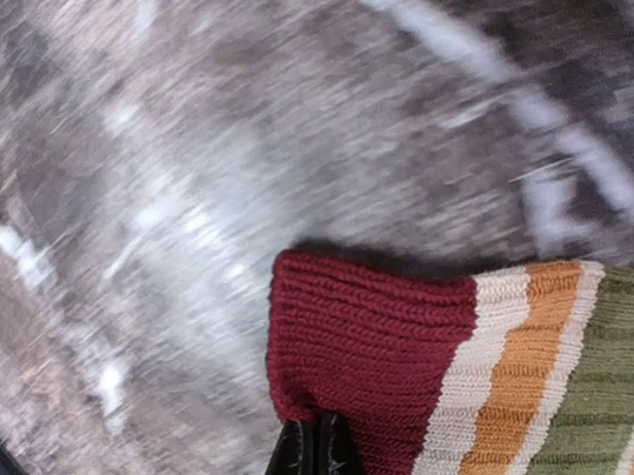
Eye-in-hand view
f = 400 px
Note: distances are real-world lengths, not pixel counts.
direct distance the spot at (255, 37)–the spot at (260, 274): 2.1 inches
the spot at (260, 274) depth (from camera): 3.5 inches
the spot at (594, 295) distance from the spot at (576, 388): 0.9 inches
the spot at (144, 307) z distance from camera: 3.7 inches
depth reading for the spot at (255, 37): 3.1 inches
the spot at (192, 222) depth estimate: 3.5 inches
